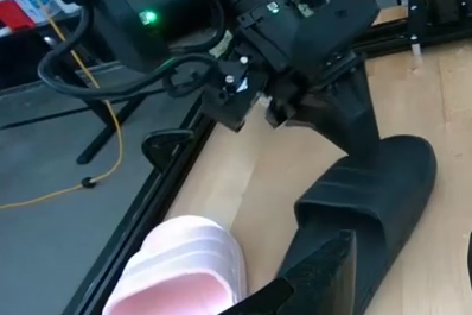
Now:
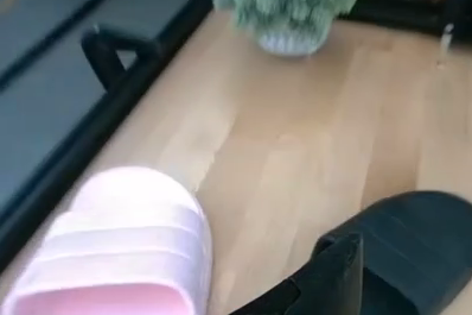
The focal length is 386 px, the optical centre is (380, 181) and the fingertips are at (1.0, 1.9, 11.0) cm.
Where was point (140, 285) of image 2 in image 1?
[190, 284]
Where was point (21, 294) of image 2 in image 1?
[113, 301]
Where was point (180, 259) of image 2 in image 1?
[213, 259]
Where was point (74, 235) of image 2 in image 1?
[142, 263]
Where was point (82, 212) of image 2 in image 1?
[147, 248]
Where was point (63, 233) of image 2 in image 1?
[135, 264]
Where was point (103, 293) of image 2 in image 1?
[164, 290]
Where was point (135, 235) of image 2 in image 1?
[180, 251]
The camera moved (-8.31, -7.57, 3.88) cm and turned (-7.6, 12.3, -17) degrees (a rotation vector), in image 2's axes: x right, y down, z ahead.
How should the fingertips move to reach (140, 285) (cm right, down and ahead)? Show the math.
Match in image 1: (190, 284)
Lens distortion: small
Corrected for the turn = (190, 284) rotated by (7.6, -12.3, 17) degrees = (60, 162)
Parallax in y = 162 - 285 = -123 px
Pixels from centre = 162 - 181 = -19 px
Depth = (focal length * move down - pixels from centre * move ahead) / parallax = (386 * (-7.57) - (-19) * 3.88) / (-123) = (-2922.02 - (-73.72)) / (-123) = -2848.3 / (-123) = 23.2 cm
Right of the camera: about -14.6 cm
Down from the camera: about 6.4 cm
From the fingertips = (right, down, depth) - fingertips = (-14.6, 6.4, 23.2) - (1.0, 1.9, 11.0) = (-15.6, 4.5, 12.2) cm
Between the fingers? no
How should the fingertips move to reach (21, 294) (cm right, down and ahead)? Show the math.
Match in image 1: (113, 301)
Lens distortion: small
Corrected for the turn = (113, 301) rotated by (7.6, -12.3, 17) degrees = (-47, 155)
Parallax in y = 155 - 294 = -139 px
Pixels from centre = 155 - 181 = -26 px
Depth = (focal length * move down - pixels from centre * move ahead) / parallax = (386 * (-7.57) - (-26) * 3.88) / (-139) = (-2922.02 - (-100.88)) / (-139) = -2821.14 / (-139) = 20.3 cm
Right of the camera: about -19.1 cm
Down from the camera: about 6.0 cm
From the fingertips = (right, down, depth) - fingertips = (-19.1, 6.0, 20.3) - (1.0, 1.9, 11.0) = (-20.1, 4.1, 9.3) cm
Between the fingers? no
